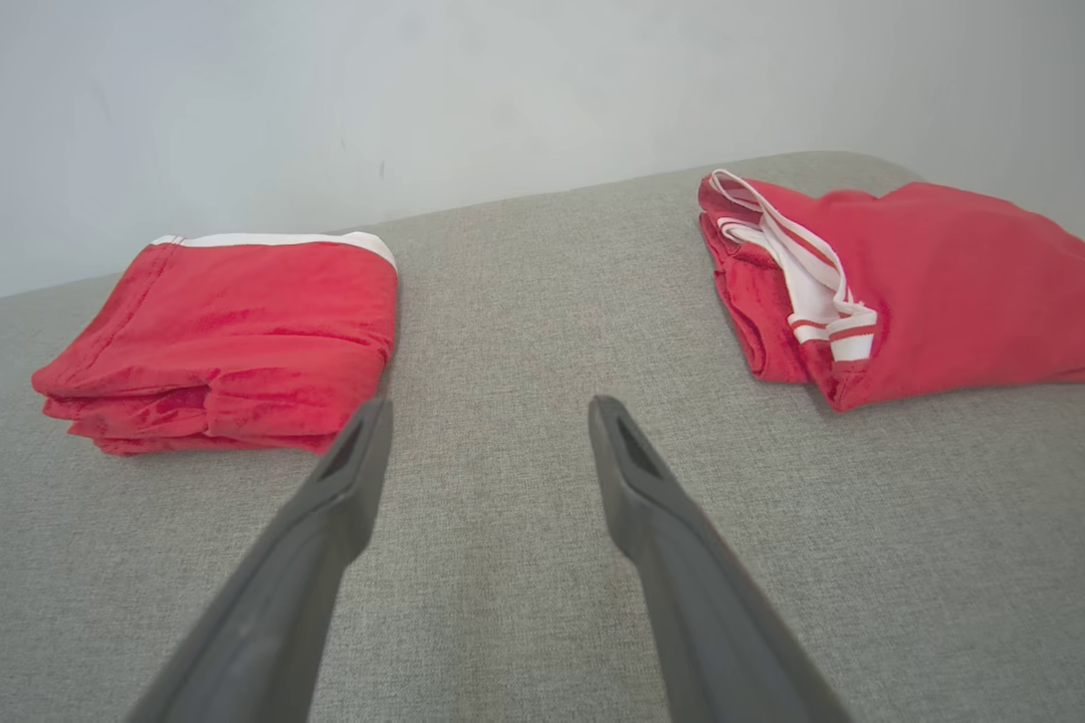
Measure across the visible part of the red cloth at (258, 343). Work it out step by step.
True span ≈ 16.7 cm
Edge pixels: (69, 345), (392, 342)
Span in pixels = √((392 - 69)² + (345 - 342)²) = 323 px
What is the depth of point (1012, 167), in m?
0.577
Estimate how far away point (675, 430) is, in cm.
21.9
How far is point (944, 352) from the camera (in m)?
0.202
